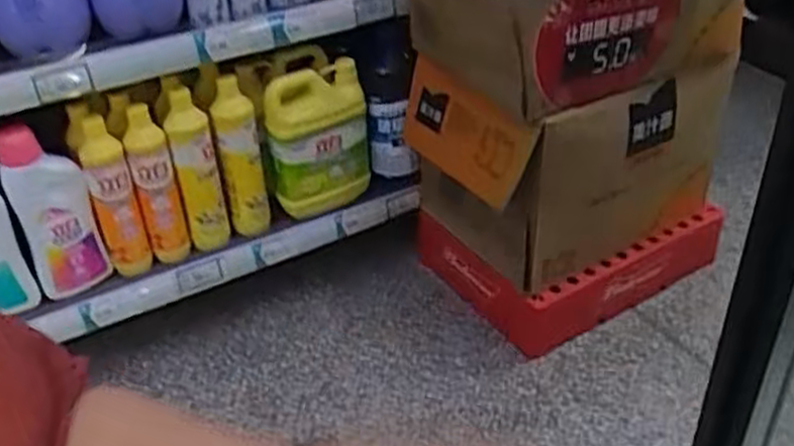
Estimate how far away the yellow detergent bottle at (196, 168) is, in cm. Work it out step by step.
Opposite edges: (176, 87), (218, 248)
True span ~ 23.2 cm
Apparent span = sqrt((218 - 176)**2 + (248 - 87)**2) = 166 px
Focal length ~ 800 px
Depth = focal length * true span / apparent span = 800 * 23.2 / 166 = 111.8 cm
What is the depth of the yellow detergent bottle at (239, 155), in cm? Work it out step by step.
Opposite edges: (224, 75), (258, 235)
True span ~ 23.1 cm
Apparent span = sqrt((258 - 224)**2 + (235 - 75)**2) = 164 px
Depth = focal length * true span / apparent span = 800 * 23.1 / 164 = 112.7 cm
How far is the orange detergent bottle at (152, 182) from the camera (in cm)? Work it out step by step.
Opposite edges: (134, 103), (175, 262)
True span ~ 22.6 cm
Apparent span = sqrt((175 - 134)**2 + (262 - 103)**2) = 164 px
Depth = focal length * true span / apparent span = 800 * 22.6 / 164 = 110.2 cm
